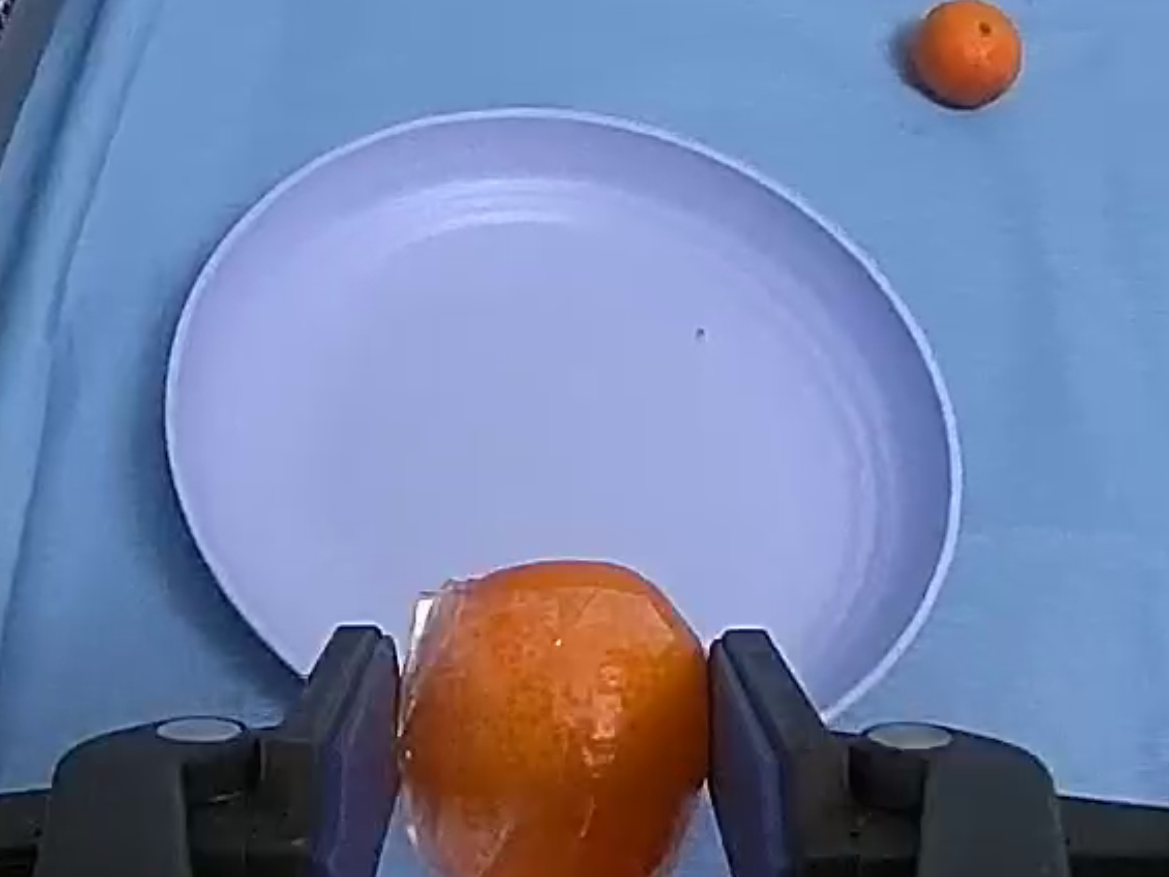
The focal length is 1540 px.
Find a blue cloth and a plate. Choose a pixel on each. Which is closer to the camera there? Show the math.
Blue cloth: pixel (1095, 342), depth ≈ 46.6 cm
Plate: pixel (485, 342), depth ≈ 42.1 cm
Depths: 42.1 < 46.6
Closer: plate
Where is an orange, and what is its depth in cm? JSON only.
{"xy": [555, 716], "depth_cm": 13.9}
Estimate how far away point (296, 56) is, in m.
0.48
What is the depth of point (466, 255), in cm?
43.5
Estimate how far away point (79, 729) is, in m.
0.33
